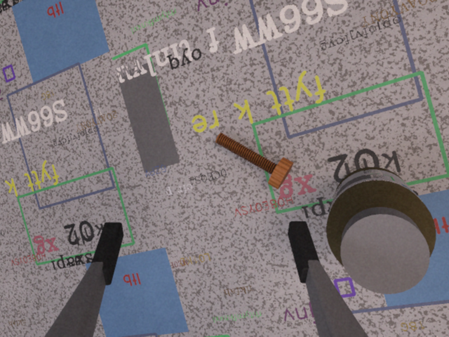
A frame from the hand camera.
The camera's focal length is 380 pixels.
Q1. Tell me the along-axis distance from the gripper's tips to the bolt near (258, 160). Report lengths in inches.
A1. 3.6 in

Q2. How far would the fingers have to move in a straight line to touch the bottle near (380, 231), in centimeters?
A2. 6.4 cm

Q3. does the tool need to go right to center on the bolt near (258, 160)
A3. yes

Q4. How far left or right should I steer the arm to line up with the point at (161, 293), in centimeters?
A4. left by 3.5 cm

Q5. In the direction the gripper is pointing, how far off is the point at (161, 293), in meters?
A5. 0.080 m

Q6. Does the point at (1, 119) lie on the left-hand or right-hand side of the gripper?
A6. left

